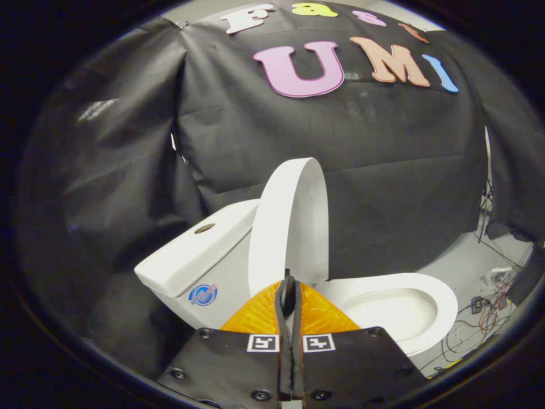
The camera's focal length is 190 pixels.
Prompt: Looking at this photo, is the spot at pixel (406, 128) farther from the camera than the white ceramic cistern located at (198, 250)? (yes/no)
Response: yes

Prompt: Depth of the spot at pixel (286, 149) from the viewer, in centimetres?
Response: 60.0

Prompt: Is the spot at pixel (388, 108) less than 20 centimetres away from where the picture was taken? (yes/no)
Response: no

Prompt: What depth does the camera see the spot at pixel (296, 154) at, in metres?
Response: 0.600

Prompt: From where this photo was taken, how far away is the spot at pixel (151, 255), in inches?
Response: 10.3

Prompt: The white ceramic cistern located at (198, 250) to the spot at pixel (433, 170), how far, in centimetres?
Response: 82.9

